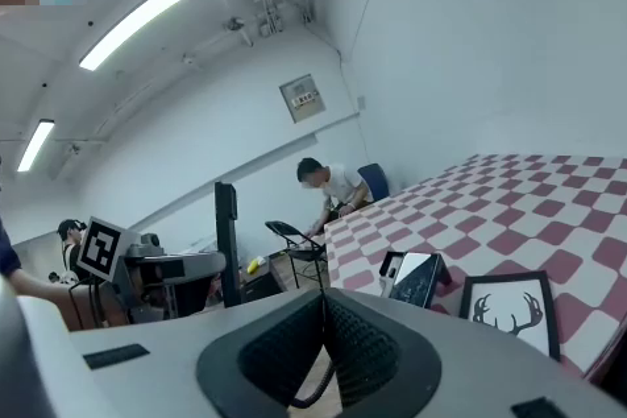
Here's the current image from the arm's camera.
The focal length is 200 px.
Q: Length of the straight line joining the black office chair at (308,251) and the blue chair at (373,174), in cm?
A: 105.9 cm
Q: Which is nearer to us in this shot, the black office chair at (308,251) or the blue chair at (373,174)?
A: the black office chair
